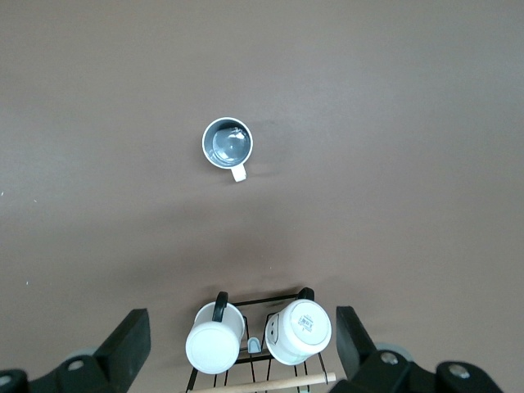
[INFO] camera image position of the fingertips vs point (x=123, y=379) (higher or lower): higher
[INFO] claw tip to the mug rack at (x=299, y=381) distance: 412 millimeters
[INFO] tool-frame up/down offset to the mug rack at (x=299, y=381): down by 268 millimeters
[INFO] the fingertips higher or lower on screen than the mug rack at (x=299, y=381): higher
